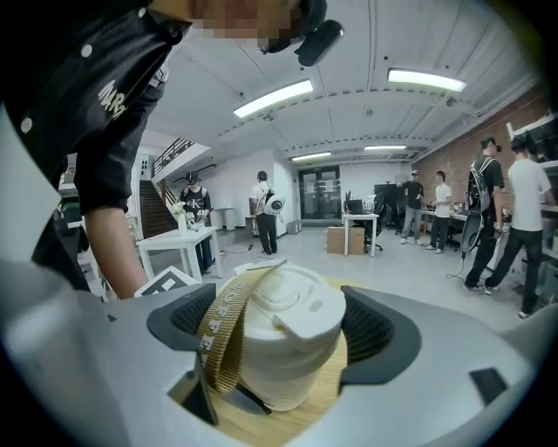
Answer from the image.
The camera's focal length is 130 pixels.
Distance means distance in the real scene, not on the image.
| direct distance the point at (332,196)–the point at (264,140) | 3.44 m |
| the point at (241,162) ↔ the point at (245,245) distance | 2.73 m |
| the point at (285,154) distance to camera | 4.27 m |
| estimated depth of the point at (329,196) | 5.23 m |
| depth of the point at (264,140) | 3.37 m |
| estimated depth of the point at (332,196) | 5.17 m |
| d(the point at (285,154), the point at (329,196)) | 2.47 m |
